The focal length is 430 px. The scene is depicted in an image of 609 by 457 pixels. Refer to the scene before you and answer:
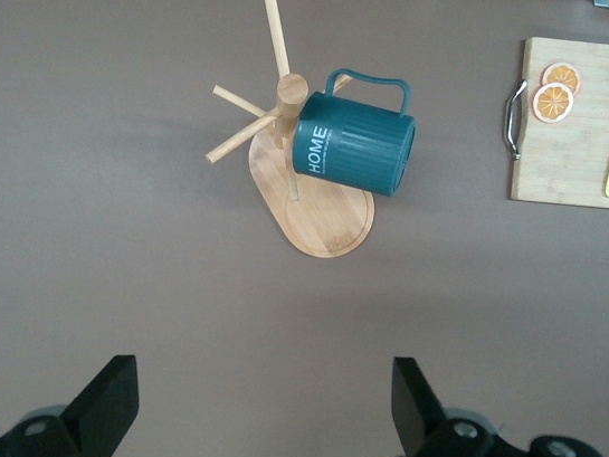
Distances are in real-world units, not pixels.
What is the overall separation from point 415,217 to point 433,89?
0.620 ft

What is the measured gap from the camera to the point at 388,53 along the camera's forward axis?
24.67 inches

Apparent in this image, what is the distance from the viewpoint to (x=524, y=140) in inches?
25.03

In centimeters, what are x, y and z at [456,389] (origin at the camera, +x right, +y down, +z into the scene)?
(23.0, 24.4, 66.5)

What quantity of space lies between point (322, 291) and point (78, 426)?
21.00 inches

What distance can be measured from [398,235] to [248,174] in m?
0.236

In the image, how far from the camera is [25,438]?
10.0cm

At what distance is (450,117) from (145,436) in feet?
2.122

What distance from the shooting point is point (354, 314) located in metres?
0.645

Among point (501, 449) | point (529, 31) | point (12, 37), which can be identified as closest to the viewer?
point (501, 449)

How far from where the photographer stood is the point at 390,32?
62.5cm

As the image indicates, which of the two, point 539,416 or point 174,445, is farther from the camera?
point 539,416

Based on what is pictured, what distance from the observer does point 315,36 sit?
0.616 metres

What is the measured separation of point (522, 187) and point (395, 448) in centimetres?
43.5

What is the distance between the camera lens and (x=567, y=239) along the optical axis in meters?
0.668

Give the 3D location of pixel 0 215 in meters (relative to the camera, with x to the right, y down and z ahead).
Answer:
(-0.427, -0.019, 0.590)

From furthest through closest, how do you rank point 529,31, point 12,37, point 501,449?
point 529,31 > point 12,37 > point 501,449

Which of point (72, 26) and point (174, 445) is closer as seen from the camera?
point (72, 26)

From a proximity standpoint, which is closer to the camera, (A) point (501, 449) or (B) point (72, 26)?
(A) point (501, 449)

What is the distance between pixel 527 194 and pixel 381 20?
0.333 metres

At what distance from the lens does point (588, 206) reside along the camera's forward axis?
652 mm

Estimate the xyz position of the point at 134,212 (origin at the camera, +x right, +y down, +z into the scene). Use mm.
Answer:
(-242, -22, 607)

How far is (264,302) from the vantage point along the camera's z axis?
2.071ft
